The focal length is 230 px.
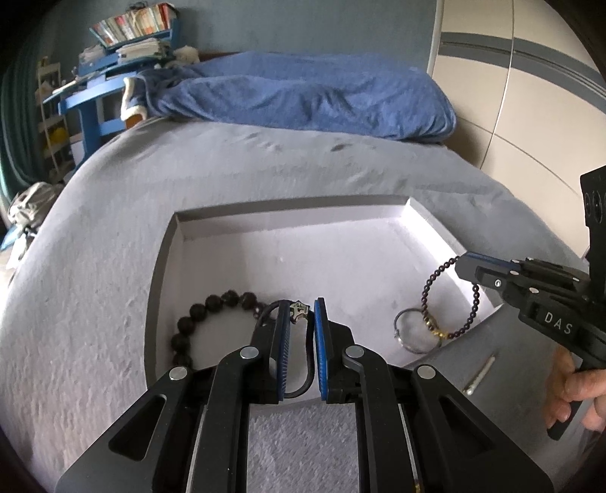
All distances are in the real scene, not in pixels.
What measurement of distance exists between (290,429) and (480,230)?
16.45 inches

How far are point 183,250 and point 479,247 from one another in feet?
1.33

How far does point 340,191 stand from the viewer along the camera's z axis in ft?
1.18

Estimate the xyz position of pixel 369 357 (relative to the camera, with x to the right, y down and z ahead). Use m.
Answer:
(0.023, 0.038, 0.074)

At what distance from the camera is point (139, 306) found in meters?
0.16

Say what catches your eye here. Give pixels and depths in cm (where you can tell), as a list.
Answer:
- thin metal ring (416,330)
- bed (113,235): 22.1 cm
- shallow white tray (295,216): 25.6 cm
- black cord bracelet (299,393)
- small metal charm (299,312): 11.8 cm
- dark small-bead bracelet (450,300)

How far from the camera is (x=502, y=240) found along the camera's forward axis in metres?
0.32

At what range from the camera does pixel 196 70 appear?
77.1 cm

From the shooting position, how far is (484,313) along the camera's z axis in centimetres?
17.9

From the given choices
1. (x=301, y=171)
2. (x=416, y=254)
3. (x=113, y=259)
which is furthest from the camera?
(x=301, y=171)

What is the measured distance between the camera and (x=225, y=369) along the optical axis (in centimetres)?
6.9

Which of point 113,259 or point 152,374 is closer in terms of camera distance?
point 152,374

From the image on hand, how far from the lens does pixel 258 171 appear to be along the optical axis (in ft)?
1.26

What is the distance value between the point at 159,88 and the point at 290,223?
86.4 cm

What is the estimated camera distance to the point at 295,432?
11.3 cm

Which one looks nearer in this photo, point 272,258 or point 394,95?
point 272,258

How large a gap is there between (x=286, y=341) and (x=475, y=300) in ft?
0.55

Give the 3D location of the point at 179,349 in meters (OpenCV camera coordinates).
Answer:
(-0.086, 0.069, 0.136)
